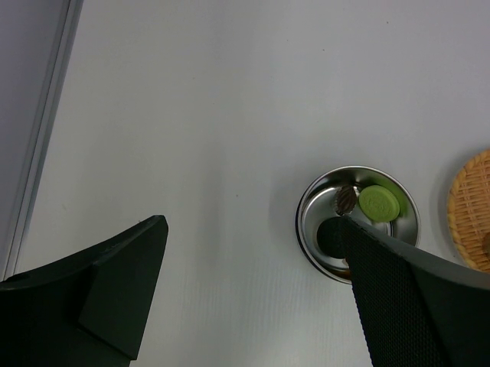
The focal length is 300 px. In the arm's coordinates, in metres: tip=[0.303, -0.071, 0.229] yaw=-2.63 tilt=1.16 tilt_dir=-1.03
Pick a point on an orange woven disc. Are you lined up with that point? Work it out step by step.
Orange woven disc: at (468, 204)
Where the gripper would land if lowered vertically: (263, 250)
Offset right in the image: about 0.232 m
Offset up in the image: about 0.049 m
Image right, in the arm's axes = (cos(yaw), sin(yaw)) = (cos(-2.63), sin(-2.63)) = (-0.872, -0.490)
Image up, in the arm's axes = (-sin(yaw), cos(yaw)) = (0.490, -0.872)
Move = offset right * image right + offset up * image up = 0.232 * (-0.872, -0.490) + 0.049 * (0.490, -0.872) = (-0.178, -0.156) m
New position = tip + move = (0.303, -0.071) + (-0.178, -0.156) = (0.125, -0.227) m
Length of the move = sqrt((-0.178)^2 + (-0.156)^2) = 0.237 m
Lined up (within 0.02 m)? 0.237 >= 0.02, so no
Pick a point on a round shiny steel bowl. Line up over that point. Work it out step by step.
Round shiny steel bowl: at (317, 204)
Where the gripper would land if lowered vertically: (263, 250)
Offset right in the image: about 0.064 m
Offset up in the image: about 0.053 m
Image right, in the arm's axes = (cos(yaw), sin(yaw)) = (cos(-2.63), sin(-2.63)) = (-0.872, -0.490)
Image up, in the arm's axes = (-sin(yaw), cos(yaw)) = (0.490, -0.872)
Move = offset right * image right + offset up * image up = 0.064 * (-0.872, -0.490) + 0.053 * (0.490, -0.872) = (-0.030, -0.078) m
New position = tip + move = (0.303, -0.071) + (-0.030, -0.078) = (0.273, -0.149) m
Length of the move = sqrt((-0.030)^2 + (-0.078)^2) = 0.084 m
Lined up before the move (within 0.02 m)? 0.084 >= 0.02, so no
